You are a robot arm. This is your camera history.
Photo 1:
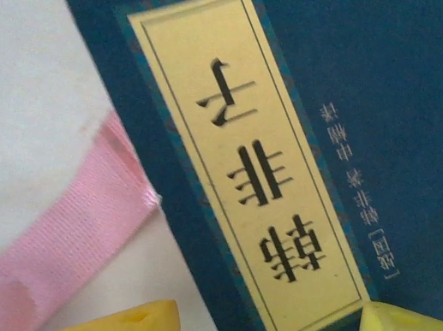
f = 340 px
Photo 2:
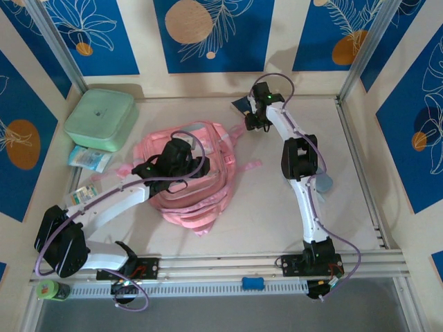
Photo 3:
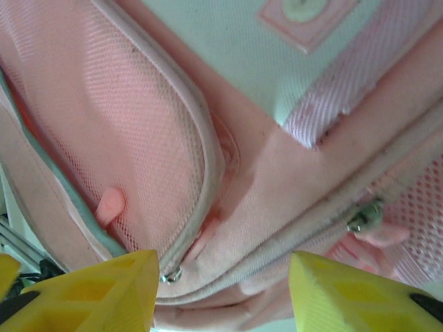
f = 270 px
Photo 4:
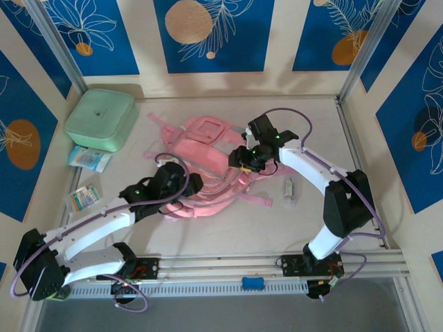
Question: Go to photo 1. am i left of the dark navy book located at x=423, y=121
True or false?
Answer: True

